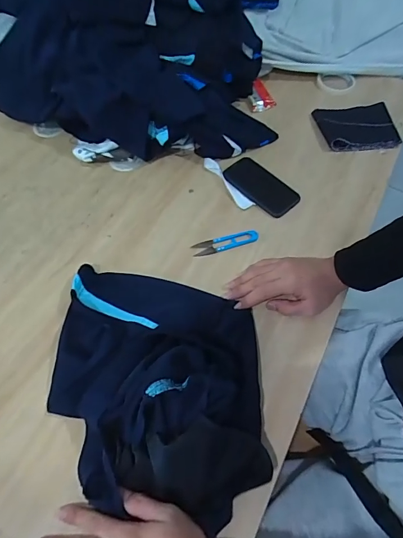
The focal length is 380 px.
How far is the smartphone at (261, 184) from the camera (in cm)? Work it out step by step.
Opposite edges: (231, 164), (291, 209)
Actual size across the view ≈ 14.5 cm
Apparent size = √((291 − 231)² + (209 − 164)²) = 75 px
Depth = focal length × actual size / apparent size = 380 × 14.5 / 75 = 73.5 cm
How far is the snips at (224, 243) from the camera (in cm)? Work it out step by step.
Opposite edges: (192, 249), (257, 232)
Actual size across the view ≈ 11.9 cm
Apparent size = √((257 − 192)² + (249 − 232)²) = 67 px
Depth = focal length × actual size / apparent size = 380 × 11.9 / 67 = 67.5 cm
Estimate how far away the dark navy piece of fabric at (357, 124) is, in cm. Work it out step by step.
Opposite edges: (321, 133), (395, 126)
Actual size across the view ≈ 16.5 cm
Apparent size = √((395 − 321)² + (133 − 126)²) = 74 px
Depth = focal length × actual size / apparent size = 380 × 16.5 / 74 = 84.7 cm
